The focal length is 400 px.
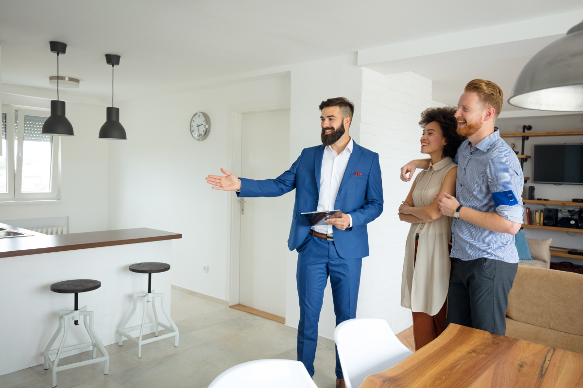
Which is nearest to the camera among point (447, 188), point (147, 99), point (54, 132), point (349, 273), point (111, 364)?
point (447, 188)

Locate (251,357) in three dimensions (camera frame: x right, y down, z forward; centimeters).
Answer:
(-30, 125, 309)

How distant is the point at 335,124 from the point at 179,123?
3011mm

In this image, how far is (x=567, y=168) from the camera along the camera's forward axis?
19.2ft

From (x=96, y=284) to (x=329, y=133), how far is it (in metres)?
1.88

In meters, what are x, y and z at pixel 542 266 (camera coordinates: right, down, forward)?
(3.16, 0.92, 5.09)

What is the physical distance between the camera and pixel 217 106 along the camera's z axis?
14.6 feet

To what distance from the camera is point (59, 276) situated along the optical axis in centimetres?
294

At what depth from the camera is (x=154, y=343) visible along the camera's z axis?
10.8 ft

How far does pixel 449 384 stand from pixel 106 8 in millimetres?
2683

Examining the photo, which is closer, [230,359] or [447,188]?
[447,188]

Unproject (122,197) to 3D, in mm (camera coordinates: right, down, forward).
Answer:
(-2397, 45, 5723)

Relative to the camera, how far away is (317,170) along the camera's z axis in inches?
96.1

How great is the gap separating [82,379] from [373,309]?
2228 mm

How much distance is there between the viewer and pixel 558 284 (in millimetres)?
2604

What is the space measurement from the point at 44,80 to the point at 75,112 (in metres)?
0.94

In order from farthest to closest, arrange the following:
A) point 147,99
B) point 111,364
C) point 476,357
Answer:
1. point 147,99
2. point 111,364
3. point 476,357

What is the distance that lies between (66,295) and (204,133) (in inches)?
87.5

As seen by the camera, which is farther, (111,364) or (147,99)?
(147,99)

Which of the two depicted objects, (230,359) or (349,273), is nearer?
(349,273)

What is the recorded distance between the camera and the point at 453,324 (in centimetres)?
157

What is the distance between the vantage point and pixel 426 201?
6.79 feet

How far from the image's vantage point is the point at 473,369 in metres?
1.21
